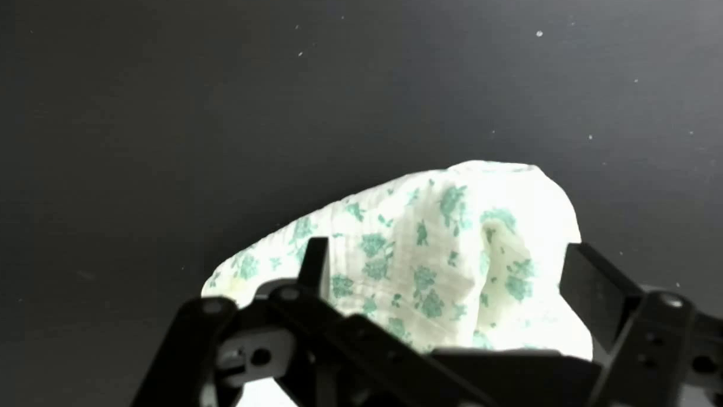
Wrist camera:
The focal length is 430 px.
how far the spot at pixel column 61, row 20 from the spot at pixel column 233, row 59
In cm, please. Roughly is fine. Just the number.
9
how far the spot at pixel column 421, row 387 from the spot at pixel column 139, row 238
In cm, please. Roughly is fine. Just the number.
24
how far the spot at pixel column 501, row 265 from the spot at pixel column 51, row 217
In cm, please. Roughly is fine. Just the number.
26
How much distance separates the camera from the spot at pixel column 501, row 265? In cm, please. Roughly is fine. Just the number.
20
What's the depth of the spot at pixel column 421, row 387 in this frame? In cm, please. Roughly is fine. Just the number.
7
How far is the spot at pixel column 51, row 217 from me, looking through this camera? In cm, please. Roughly is fine. Just the number.
27
Looking at this photo, what's the depth of the spot at pixel column 233, row 59? In cm, please. Roughly is fine. Just the number.
23
